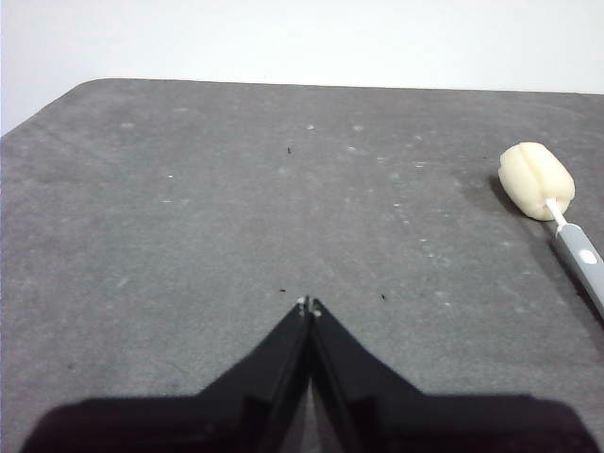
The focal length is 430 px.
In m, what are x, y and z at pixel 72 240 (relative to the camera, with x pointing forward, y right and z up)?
(0.347, -0.191, -0.011)

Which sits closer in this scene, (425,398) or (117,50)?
(425,398)

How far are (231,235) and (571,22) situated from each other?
67.0 centimetres

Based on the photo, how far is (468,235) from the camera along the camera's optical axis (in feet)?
1.230

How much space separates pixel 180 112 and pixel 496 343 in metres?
0.494

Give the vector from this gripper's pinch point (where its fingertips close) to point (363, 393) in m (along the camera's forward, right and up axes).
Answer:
(-0.044, 0.009, -0.001)

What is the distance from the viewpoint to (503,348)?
0.271m

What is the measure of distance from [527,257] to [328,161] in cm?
22.7

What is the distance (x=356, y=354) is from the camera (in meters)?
0.095

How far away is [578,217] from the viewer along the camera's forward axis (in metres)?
0.408

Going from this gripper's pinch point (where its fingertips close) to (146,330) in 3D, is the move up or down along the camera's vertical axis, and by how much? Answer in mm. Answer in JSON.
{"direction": "down", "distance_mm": 36}

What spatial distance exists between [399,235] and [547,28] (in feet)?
1.793

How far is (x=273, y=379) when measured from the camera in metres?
0.085

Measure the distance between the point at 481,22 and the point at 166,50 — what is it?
0.505 metres

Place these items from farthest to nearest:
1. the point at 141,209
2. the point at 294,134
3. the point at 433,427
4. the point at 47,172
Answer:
the point at 294,134
the point at 47,172
the point at 141,209
the point at 433,427

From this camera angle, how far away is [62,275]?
312 millimetres

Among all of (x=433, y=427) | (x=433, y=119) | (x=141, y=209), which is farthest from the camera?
(x=433, y=119)

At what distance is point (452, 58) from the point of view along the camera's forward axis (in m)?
0.712

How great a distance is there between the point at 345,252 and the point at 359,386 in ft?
0.870

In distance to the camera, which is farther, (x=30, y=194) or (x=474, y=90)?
(x=474, y=90)

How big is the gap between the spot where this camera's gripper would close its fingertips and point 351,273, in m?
0.204

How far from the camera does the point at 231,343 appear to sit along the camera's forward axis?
265 mm

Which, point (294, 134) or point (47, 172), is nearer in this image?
point (47, 172)

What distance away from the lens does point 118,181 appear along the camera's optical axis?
0.429 meters

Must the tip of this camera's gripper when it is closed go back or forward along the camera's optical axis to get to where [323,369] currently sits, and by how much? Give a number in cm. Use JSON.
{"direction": "back", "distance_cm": 2.6}

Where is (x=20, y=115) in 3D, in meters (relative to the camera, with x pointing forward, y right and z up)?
(0.746, -0.501, 0.194)

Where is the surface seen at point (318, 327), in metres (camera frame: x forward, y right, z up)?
(0.110, 0.002, -0.026)
